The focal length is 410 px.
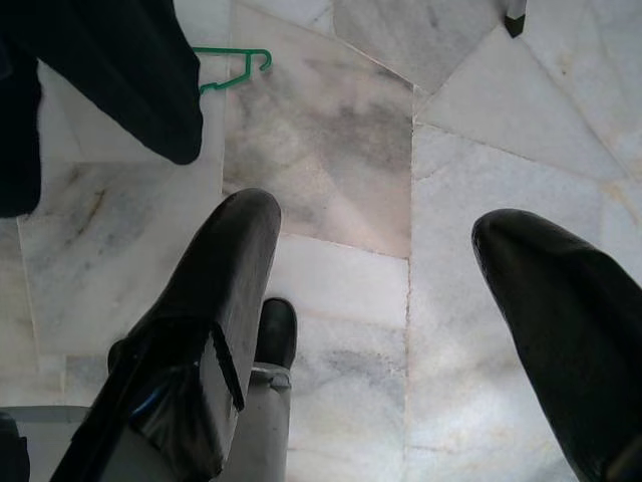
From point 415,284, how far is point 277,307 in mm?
223

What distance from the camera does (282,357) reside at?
600 mm

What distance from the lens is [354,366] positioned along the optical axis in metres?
0.64

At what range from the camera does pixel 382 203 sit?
2.166 ft

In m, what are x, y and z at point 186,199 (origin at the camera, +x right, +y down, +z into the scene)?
(-0.219, -0.060, 0.650)

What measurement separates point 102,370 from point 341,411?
14.86 inches

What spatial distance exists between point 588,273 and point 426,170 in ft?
2.05

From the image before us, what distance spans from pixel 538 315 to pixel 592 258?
0.048 feet

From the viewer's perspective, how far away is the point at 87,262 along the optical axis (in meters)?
0.64

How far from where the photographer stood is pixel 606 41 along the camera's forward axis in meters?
0.70

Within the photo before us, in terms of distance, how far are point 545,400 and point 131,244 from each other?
0.66 metres

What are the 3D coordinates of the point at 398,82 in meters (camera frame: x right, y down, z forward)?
(0.127, -0.257, 0.676)

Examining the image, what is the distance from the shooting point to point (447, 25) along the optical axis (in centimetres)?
68.8

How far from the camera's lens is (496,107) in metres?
0.68

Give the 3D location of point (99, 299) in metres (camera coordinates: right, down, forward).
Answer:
(-0.350, 0.098, 0.635)

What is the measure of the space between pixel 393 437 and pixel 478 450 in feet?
0.48

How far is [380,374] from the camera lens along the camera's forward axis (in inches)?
25.27

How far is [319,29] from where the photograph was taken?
678 mm
